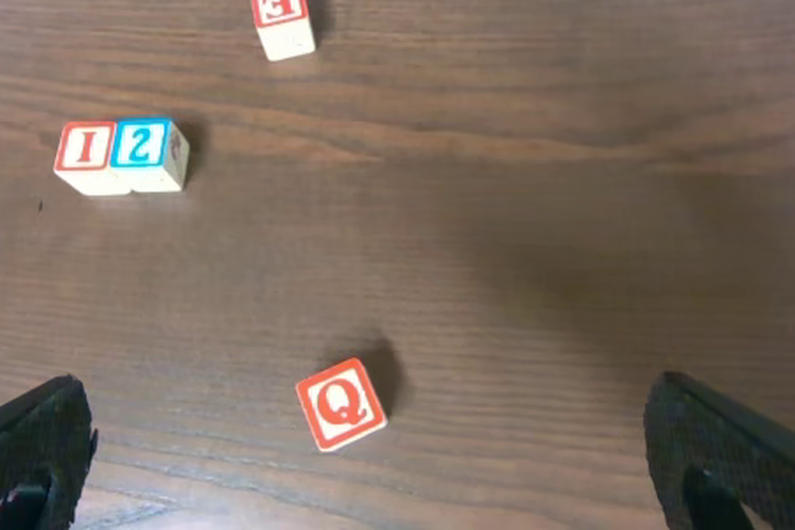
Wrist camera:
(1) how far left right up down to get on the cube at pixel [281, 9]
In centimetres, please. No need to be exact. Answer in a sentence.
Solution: The horizontal and vertical correction to target the cube at pixel [281, 9] is 5 centimeters left and 4 centimeters up.
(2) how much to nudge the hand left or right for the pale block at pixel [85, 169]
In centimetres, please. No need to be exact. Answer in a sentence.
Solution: The left/right gap between the gripper fingers and the pale block at pixel [85, 169] measures 14 centimeters left.
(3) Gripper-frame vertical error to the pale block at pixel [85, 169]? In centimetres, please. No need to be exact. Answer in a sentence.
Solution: The TCP, moving up or down in gripper coordinates to center on the pale block at pixel [85, 169], needs to go 3 centimeters down.
